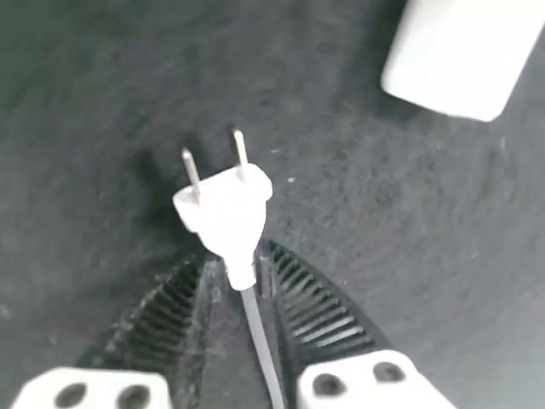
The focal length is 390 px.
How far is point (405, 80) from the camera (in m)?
0.110
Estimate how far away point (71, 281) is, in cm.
10.0
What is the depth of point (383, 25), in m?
0.107
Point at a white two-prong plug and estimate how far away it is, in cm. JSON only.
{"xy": [226, 204], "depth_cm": 10.2}
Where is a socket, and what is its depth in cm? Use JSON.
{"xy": [456, 51], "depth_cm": 10.1}
